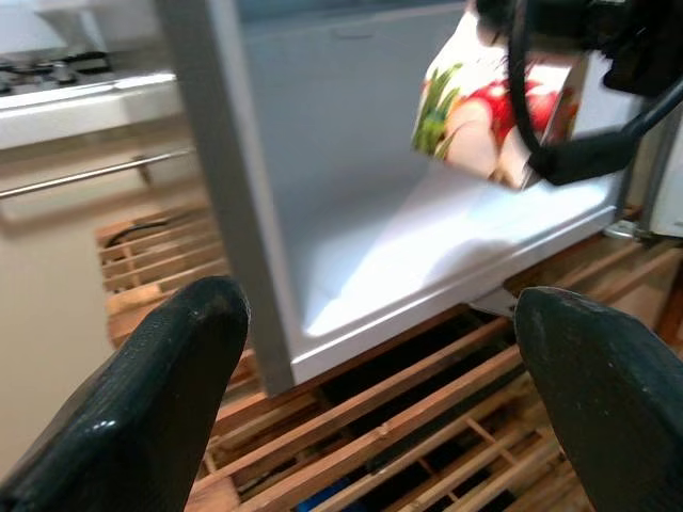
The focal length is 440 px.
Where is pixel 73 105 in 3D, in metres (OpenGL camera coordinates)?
(-0.329, 0.182, -0.519)

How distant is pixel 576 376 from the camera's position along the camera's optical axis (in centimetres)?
7.7

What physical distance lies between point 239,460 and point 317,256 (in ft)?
0.582

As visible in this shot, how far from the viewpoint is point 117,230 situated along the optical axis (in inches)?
23.29

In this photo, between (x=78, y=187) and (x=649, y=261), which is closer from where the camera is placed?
(x=649, y=261)

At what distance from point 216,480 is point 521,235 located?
30.0 cm

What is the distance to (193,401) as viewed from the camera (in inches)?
2.83

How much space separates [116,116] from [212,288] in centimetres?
56.0

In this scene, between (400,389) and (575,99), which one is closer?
(575,99)

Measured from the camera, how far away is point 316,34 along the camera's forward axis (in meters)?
0.409

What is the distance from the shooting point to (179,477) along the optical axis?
6.9 centimetres

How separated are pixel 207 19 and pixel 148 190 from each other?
0.485 metres

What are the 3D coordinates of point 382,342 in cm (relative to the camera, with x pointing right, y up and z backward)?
(3.0, -6.8, -33.3)

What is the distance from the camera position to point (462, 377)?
30.6 cm

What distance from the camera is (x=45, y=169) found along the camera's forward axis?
531 mm

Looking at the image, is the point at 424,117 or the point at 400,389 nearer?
the point at 424,117

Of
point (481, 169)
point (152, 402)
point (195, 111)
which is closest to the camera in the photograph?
point (152, 402)

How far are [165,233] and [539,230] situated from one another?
0.461 meters

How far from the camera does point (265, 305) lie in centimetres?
25.4

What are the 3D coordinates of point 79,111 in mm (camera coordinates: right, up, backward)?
(-324, 176, -523)

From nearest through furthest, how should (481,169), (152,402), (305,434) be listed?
(152,402), (481,169), (305,434)

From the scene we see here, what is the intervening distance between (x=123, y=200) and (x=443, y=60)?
512 mm

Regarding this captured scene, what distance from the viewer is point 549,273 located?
0.400m
